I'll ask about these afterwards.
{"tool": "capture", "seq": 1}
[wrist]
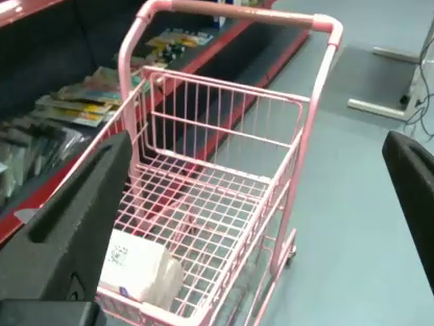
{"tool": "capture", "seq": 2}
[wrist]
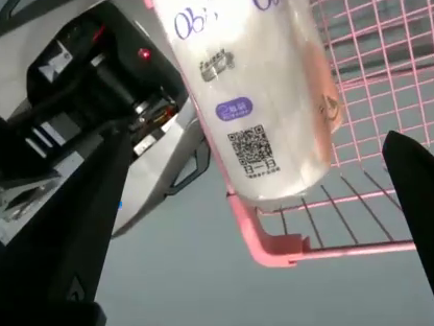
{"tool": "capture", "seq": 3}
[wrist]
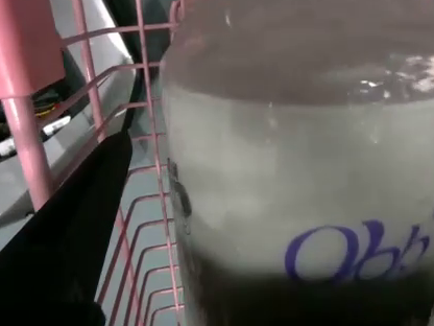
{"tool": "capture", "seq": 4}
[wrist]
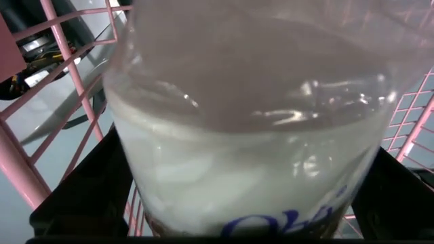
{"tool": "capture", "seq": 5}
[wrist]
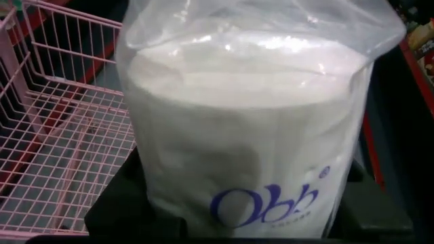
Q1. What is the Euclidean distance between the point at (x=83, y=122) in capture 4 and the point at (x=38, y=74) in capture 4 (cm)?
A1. Estimated: 16.2cm.

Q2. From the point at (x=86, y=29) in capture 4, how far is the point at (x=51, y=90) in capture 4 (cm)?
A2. Roughly 17.7cm.

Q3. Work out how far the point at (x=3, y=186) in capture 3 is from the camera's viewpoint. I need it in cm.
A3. I'd say 64.6cm.

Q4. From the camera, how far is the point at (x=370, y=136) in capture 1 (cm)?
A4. About 169.4cm from the camera.

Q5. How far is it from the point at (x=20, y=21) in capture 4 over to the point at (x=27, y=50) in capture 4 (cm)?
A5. Looks like 7.0cm.

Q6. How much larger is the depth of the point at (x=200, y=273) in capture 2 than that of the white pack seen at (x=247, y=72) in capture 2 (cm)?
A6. Around 80.9cm deeper.

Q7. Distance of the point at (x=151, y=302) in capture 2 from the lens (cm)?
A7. Close to 110.3cm.

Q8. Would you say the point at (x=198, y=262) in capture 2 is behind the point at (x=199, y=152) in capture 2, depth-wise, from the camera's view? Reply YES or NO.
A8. YES

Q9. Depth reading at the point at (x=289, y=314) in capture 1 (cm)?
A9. Estimated at 113.0cm.

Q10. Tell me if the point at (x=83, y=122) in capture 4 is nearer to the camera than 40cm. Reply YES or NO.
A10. NO

